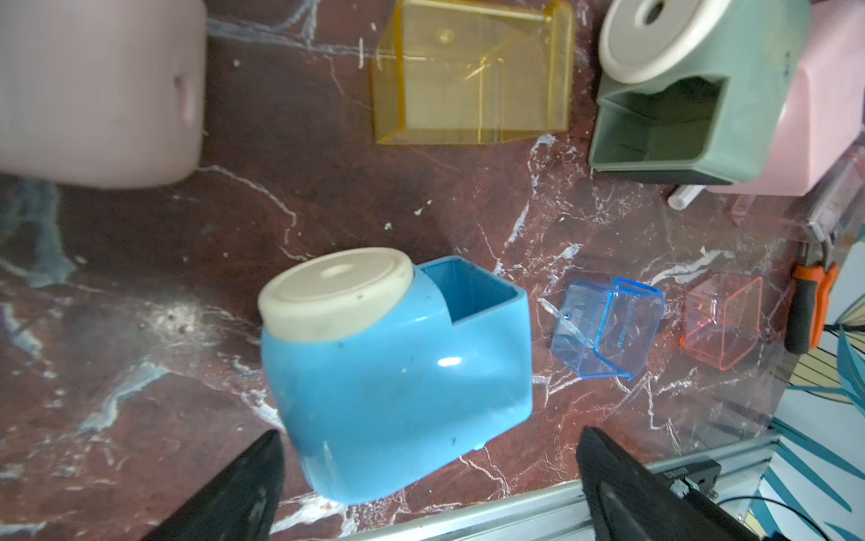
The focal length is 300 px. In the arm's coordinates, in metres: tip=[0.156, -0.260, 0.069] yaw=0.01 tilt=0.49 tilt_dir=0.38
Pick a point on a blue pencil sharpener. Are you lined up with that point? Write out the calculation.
Blue pencil sharpener: pixel (397, 374)
Going straight down, the gripper lands at: (432, 440)
Gap right in the image: about -0.010 m
Gap up in the image: about 0.024 m
Image right, in the arm's axes = (cos(yaw), sin(yaw)) = (cos(0.01), sin(0.01)) = (1.000, 0.010)
Image up, in the arm's axes = (-sin(yaw), cos(yaw)) = (-0.010, 1.000)
Move = gap right * image right + gap up * image up = -0.010 * (1.000, 0.010) + 0.024 * (-0.010, 1.000) = (-0.010, 0.024) m
Target = tip + move = (0.156, -0.260) + (-0.010, 0.024) = (0.146, -0.236) m
Distance to move = sqrt((-0.010)^2 + 0.024^2) = 0.026 m
Lined up (within 0.02 m)? 0.026 >= 0.02, so no
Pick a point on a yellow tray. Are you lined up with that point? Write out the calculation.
Yellow tray: pixel (473, 75)
Going straight down, the gripper lands at: (432, 440)
Gap right in the image: about 0.021 m
Gap up in the image: about 0.100 m
Image right, in the arm's axes = (cos(yaw), sin(yaw)) = (cos(0.01), sin(0.01)) = (1.000, 0.010)
Image up, in the arm's axes = (-sin(yaw), cos(yaw)) = (-0.010, 1.000)
Move = gap right * image right + gap up * image up = 0.021 * (1.000, 0.010) + 0.100 * (-0.010, 1.000) = (0.020, 0.100) m
Target = tip + move = (0.156, -0.260) + (0.020, 0.100) = (0.176, -0.160) m
Distance to move = sqrt(0.020^2 + 0.100^2) = 0.102 m
Lined up (within 0.02 m)? 0.102 >= 0.02, so no
